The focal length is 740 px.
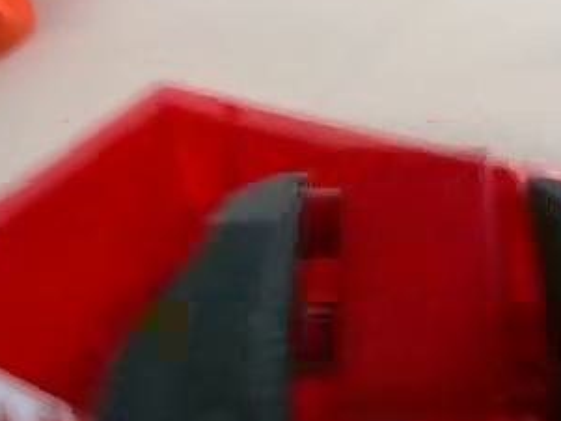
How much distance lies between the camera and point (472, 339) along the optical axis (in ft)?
0.280

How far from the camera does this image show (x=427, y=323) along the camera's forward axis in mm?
87

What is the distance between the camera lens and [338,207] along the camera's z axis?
0.314 ft

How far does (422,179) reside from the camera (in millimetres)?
90

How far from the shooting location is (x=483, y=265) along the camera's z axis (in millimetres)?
86

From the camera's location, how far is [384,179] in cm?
9.3

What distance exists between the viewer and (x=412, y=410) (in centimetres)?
8.5

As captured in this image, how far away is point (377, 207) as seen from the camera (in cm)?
9.2

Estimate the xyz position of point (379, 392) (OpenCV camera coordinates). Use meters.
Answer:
(0.012, 0.021, 0.086)

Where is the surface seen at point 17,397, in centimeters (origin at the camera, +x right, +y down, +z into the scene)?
(-5.4, 3.9, 16.2)

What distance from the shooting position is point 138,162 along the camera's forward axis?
0.247m

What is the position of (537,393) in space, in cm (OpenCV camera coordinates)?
(2.9, 2.1, 8.3)
